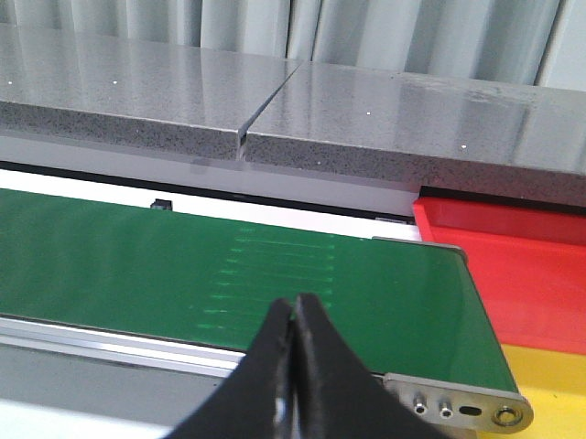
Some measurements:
> What distance along the pointing axis separates the jaws from the yellow tray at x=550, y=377? Answer in cm. Round it.
About 17 centimetres, forward only.
> Across and up/down, how far is the yellow tray from where the TCP is pointing? Answer in cm. Round it.
It needs 19 centimetres to the right and 16 centimetres down.
